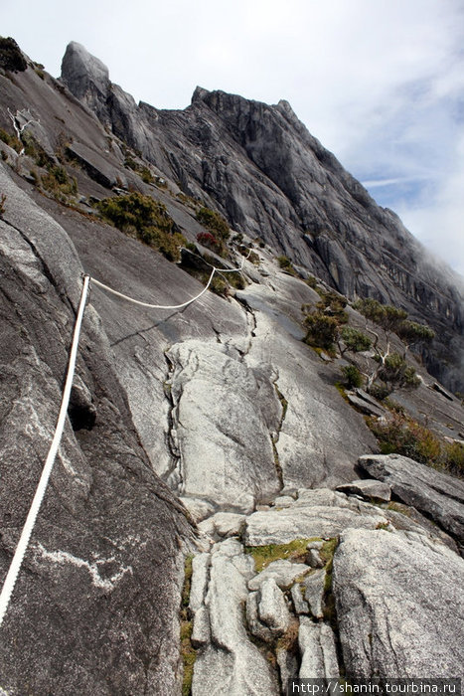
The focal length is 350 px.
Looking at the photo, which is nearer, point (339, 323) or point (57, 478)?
point (57, 478)

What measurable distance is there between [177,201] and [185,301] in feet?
130

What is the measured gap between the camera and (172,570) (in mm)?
5586

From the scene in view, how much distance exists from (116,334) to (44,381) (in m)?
6.05

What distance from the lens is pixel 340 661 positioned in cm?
457

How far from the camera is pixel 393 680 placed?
4.06m

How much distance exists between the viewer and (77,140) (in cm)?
3953

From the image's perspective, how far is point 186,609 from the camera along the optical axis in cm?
536

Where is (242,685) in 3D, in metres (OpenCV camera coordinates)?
(0.14, 4.23, 4.44)

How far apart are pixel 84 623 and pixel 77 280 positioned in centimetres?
632

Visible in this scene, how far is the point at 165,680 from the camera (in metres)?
4.43

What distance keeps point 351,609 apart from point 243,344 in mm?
13843

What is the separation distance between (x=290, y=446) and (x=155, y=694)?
9.19m

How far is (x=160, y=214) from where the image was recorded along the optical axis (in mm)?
28594

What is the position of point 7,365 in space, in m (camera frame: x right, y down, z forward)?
(-3.16, 0.24, 4.98)

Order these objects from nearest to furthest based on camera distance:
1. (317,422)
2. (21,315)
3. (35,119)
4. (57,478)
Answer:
(57,478) → (21,315) → (317,422) → (35,119)

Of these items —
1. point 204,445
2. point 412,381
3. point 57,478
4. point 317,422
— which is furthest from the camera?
point 412,381

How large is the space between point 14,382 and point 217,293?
19695mm

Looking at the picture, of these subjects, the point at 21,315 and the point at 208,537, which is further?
the point at 208,537

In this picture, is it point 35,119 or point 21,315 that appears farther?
point 35,119

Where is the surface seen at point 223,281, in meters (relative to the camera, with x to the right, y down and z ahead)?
(-0.66, -4.91, 26.31)

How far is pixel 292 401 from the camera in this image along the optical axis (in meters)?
15.4

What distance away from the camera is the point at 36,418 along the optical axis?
15.8ft
